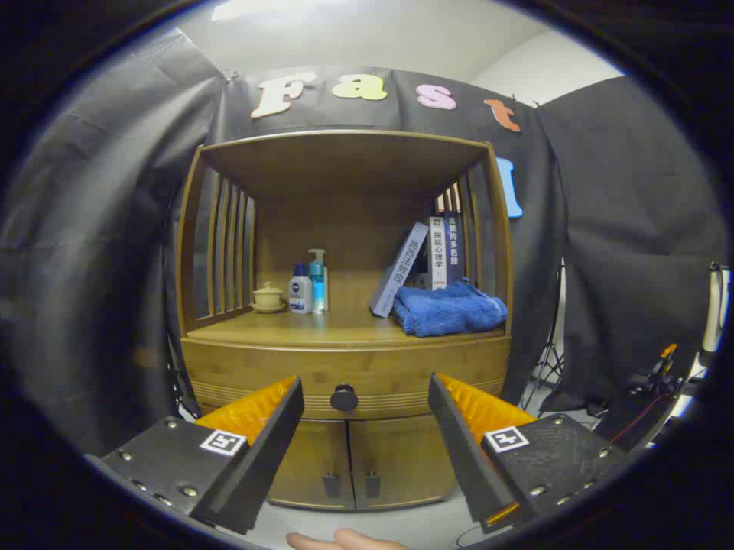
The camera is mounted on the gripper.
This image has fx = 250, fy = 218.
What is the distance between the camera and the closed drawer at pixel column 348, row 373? 12.9 in.
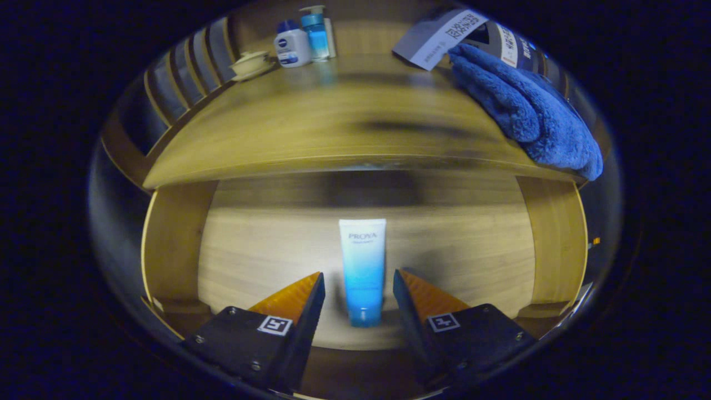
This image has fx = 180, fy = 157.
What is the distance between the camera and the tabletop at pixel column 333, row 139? 3.9 in.
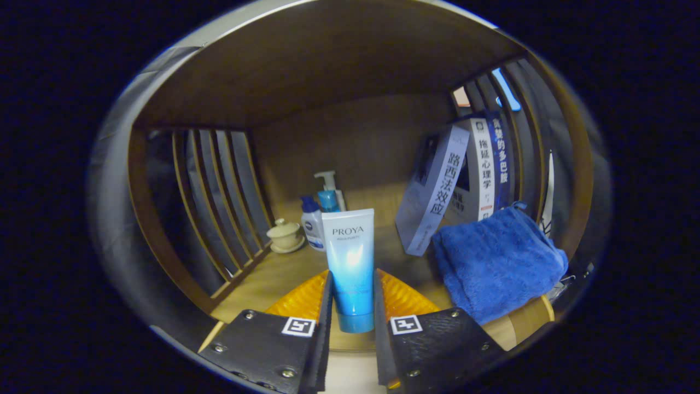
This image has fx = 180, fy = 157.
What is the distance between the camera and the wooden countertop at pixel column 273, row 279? 11.2 in.
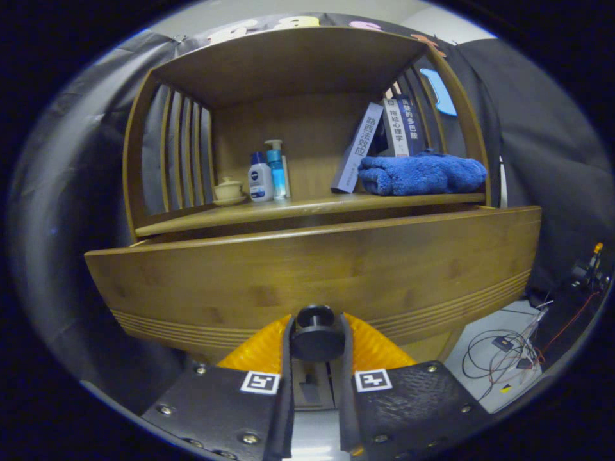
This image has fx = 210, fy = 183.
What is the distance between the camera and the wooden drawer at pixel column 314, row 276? 5.3 in.
